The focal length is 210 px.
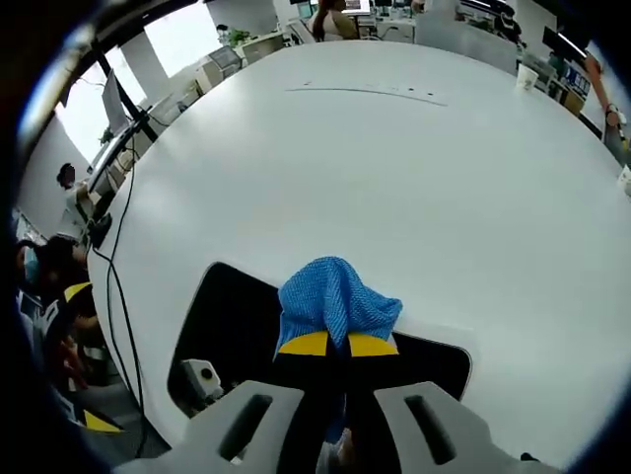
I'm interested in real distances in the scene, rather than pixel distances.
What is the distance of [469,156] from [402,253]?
156mm

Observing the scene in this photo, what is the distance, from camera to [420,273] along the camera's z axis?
0.140 metres

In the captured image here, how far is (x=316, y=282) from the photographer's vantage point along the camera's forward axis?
11.7 cm

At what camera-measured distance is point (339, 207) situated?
176mm

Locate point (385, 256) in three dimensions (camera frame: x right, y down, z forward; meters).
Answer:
(0.044, 0.012, 0.150)

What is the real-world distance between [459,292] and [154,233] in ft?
1.131

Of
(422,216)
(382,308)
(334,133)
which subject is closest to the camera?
(382,308)

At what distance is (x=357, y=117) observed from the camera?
0.239m

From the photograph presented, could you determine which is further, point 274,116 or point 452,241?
point 274,116

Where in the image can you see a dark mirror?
(232, 316)

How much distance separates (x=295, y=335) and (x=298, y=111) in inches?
11.70

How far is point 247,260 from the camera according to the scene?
0.166 m

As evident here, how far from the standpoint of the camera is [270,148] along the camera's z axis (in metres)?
0.233

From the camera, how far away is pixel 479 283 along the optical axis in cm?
12.6

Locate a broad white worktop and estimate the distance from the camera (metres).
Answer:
(395, 178), 0.182 metres

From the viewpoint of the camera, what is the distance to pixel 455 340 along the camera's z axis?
112 millimetres

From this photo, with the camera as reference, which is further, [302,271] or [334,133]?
[334,133]

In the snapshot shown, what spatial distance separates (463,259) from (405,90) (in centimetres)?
30.2

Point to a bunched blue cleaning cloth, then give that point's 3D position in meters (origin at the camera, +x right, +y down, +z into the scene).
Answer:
[335,297], at (0.005, 0.031, 0.109)

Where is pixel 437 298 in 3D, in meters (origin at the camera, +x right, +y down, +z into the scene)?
(0.079, 0.041, 0.129)
